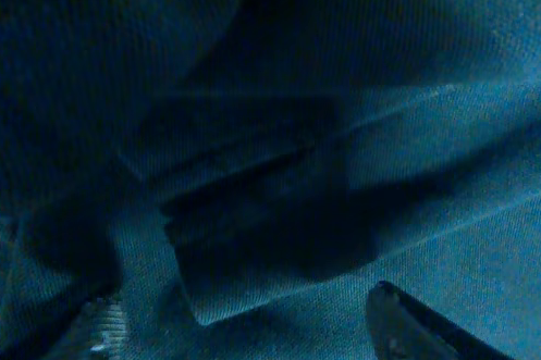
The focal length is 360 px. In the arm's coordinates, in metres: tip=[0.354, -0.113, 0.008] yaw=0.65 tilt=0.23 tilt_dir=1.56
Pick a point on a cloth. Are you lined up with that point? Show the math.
Cloth: at (460, 182)
Where the gripper would land: (244, 300)
Gap right in the image: about 0.064 m
Gap up in the image: about 0.030 m
Image right, in the arm's axes = (cos(yaw), sin(yaw)) = (cos(0.65), sin(0.65)) = (0.796, 0.605)
Image up, in the arm's axes = (-sin(yaw), cos(yaw)) = (-0.605, 0.796)
Move = gap right * image right + gap up * image up = 0.064 * (0.796, 0.605) + 0.030 * (-0.605, 0.796) = (0.033, 0.063) m
Target = tip + move = (0.354, -0.113) + (0.033, 0.063) = (0.387, -0.050) m
Distance to move = sqrt(0.033^2 + 0.063^2) = 0.071 m
Lined up (within 0.02 m)? 0.071 >= 0.02, so no
